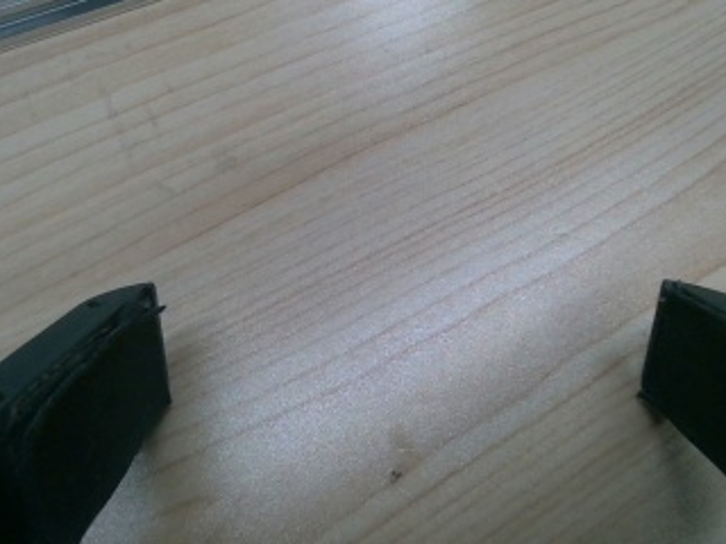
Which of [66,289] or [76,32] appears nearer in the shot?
[66,289]

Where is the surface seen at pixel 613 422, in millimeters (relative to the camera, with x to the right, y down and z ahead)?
(47, 29, 94)

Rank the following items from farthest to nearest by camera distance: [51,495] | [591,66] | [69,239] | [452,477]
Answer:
[591,66] → [69,239] → [452,477] → [51,495]

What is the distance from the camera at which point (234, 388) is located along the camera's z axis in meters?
0.10

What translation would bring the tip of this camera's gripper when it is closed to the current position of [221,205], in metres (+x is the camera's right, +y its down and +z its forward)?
(-0.040, -0.023, 0.001)

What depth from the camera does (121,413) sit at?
0.07 m

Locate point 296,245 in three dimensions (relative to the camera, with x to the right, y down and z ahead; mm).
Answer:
(-15, -6, 111)

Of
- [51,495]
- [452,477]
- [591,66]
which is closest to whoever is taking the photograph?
[51,495]

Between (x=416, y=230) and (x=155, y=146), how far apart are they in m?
0.07

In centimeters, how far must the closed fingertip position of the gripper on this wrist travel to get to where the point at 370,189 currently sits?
2.8

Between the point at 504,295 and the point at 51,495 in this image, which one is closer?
the point at 51,495

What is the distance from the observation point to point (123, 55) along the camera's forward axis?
136mm

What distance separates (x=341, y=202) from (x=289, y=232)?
0.01 metres

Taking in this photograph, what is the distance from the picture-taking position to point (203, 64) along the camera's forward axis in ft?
0.44

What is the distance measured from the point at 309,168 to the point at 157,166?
0.123 feet

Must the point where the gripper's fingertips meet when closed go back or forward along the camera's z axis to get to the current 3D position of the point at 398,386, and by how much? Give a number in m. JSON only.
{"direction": "back", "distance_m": 0.017}

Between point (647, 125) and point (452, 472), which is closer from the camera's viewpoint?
point (452, 472)

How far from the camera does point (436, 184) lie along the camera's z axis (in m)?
0.12

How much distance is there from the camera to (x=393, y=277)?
10.7 cm

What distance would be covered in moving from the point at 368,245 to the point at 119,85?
0.275 feet

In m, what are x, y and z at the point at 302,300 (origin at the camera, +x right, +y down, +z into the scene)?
(-0.013, 0.006, 0.105)

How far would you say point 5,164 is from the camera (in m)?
0.12

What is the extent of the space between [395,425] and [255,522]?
0.100ft

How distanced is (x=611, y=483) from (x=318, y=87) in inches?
4.45

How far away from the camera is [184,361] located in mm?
99

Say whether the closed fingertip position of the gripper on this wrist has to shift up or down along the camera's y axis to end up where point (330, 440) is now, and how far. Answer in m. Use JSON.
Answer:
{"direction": "down", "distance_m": 0.024}

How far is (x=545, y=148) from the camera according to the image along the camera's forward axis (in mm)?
123
